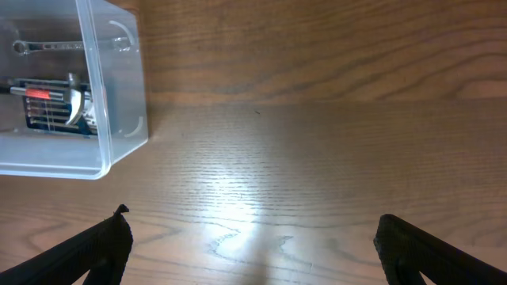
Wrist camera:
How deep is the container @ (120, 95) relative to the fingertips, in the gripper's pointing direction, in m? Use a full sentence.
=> The along-axis distance from the fingertips to the container @ (120, 95) works out to 0.257 m.
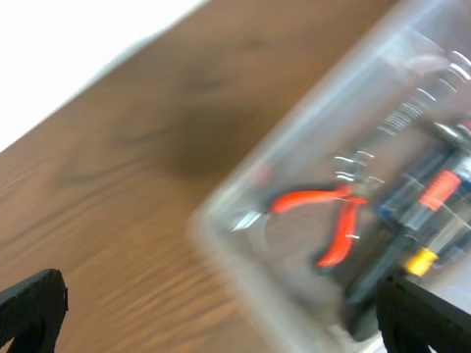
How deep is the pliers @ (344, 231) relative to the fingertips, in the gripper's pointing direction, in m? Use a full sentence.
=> The along-axis distance from the fingertips to the pliers @ (344, 231) works out to 0.189 m.
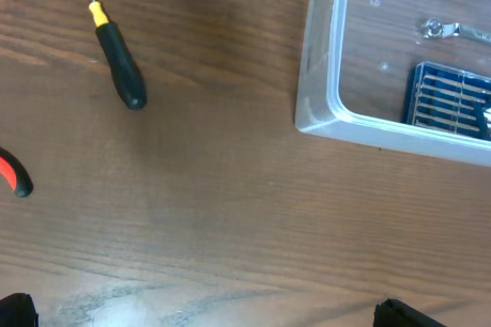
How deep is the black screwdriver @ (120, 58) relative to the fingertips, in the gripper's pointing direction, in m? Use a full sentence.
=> The along-axis distance from the fingertips to the black screwdriver @ (120, 58) works out to 0.249 m.
